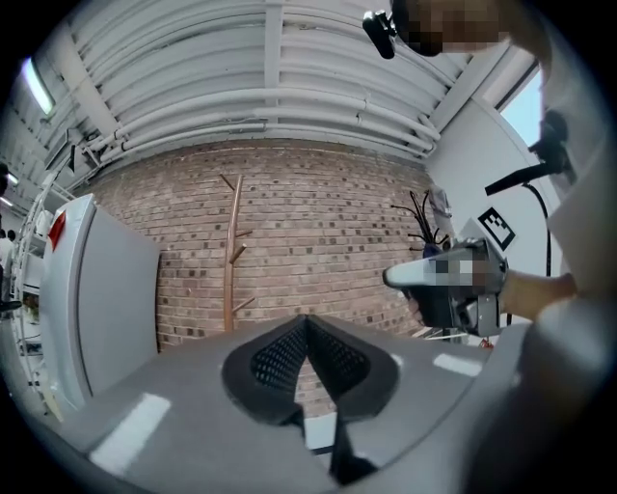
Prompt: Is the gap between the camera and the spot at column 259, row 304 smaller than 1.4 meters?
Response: yes

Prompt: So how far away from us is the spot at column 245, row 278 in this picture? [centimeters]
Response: roughly 77.8 centimeters

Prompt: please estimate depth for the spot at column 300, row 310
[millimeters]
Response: roughly 777 millimeters

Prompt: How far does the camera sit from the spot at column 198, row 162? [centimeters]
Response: roughly 95.3 centimeters

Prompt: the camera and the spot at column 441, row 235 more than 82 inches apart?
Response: no

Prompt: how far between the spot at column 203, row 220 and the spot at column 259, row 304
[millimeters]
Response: roughly 651 millimeters

